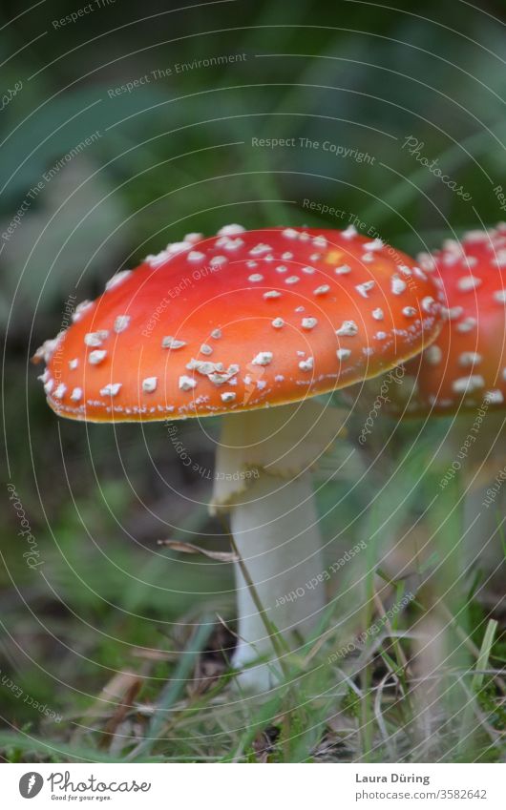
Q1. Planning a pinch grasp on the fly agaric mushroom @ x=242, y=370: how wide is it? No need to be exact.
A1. 5 in

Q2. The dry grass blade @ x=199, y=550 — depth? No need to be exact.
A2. 14 in

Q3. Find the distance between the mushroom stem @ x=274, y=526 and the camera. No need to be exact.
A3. 15 in

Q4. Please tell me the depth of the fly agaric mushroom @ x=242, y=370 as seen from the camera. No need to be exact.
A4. 12 in

